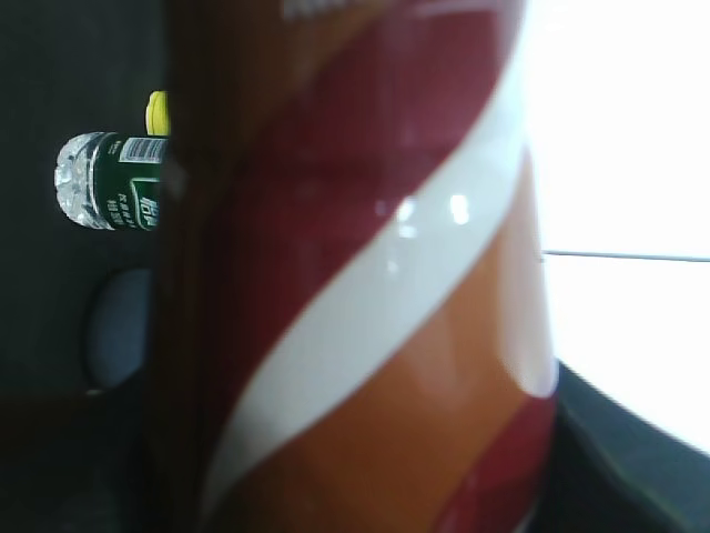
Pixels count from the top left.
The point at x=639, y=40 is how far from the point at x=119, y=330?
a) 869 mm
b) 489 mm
b
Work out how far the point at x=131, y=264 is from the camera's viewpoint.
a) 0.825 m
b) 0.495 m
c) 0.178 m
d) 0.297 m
d
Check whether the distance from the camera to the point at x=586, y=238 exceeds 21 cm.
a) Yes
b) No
a
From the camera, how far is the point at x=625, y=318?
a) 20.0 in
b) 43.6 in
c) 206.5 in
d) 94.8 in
a
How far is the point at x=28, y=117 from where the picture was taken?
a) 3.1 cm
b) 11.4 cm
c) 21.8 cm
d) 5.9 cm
c
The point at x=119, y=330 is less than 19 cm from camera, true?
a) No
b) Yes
a
